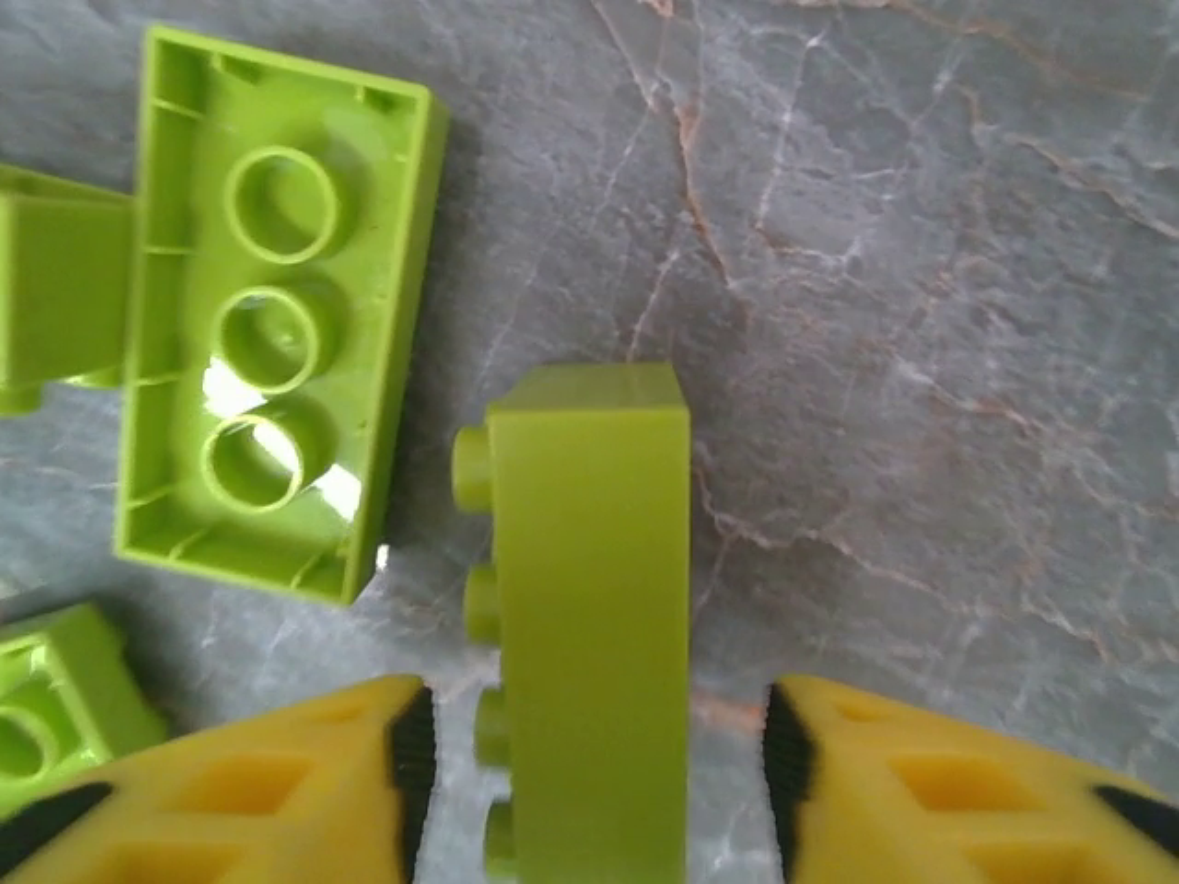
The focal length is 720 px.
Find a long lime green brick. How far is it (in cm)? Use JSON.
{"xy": [575, 465], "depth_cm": 6.8}
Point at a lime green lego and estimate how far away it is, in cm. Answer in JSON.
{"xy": [76, 713], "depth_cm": 9.9}
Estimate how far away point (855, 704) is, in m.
0.081
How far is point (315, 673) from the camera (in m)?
0.112
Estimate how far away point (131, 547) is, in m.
0.092
